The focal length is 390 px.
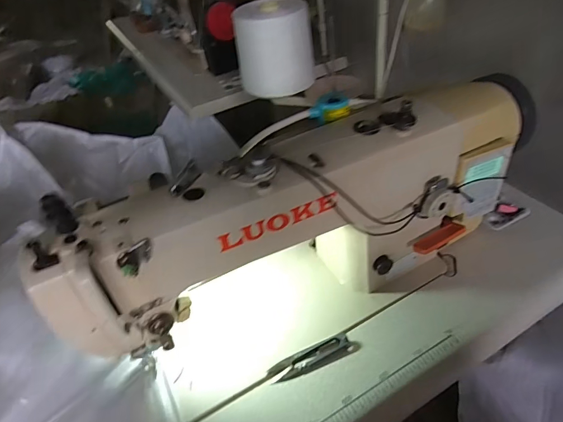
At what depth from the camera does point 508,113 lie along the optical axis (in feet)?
1.568

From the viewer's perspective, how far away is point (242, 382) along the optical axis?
458mm

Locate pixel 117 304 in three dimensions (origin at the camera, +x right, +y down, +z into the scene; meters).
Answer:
(-0.143, 0.082, 0.343)

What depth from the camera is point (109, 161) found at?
1.429 metres

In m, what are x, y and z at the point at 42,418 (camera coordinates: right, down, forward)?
(-0.267, 0.233, 0.444)

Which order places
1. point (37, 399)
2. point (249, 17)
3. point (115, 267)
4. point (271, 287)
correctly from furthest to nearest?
point (249, 17) > point (271, 287) > point (37, 399) > point (115, 267)

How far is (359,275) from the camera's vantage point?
505mm

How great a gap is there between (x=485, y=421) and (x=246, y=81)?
78.9cm

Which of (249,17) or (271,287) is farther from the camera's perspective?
(249,17)

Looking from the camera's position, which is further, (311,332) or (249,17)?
(249,17)

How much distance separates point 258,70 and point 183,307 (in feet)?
1.903

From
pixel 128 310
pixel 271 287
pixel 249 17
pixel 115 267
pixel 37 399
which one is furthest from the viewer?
pixel 249 17

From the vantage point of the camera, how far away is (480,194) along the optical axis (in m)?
0.502

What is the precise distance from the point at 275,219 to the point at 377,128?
0.519 ft

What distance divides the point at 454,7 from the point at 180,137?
3.121 ft

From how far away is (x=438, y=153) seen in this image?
0.453m

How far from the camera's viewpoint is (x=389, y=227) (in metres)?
0.435

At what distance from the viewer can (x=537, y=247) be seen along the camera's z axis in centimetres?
56.6

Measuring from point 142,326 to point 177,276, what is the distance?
62 mm

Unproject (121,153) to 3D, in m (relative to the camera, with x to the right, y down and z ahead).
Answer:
(-0.579, -0.208, 1.441)

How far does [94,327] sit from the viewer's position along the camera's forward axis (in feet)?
1.139

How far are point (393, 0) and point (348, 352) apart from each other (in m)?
0.620

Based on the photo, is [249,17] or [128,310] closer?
[128,310]
